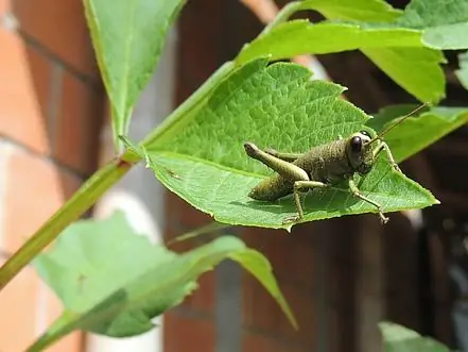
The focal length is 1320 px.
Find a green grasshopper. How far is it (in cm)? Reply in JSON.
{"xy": [322, 168], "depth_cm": 36.7}
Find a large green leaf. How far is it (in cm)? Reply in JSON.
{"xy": [280, 128], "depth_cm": 33.7}
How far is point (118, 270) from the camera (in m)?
0.484
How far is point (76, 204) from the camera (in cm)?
35.3
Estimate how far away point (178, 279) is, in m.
0.437
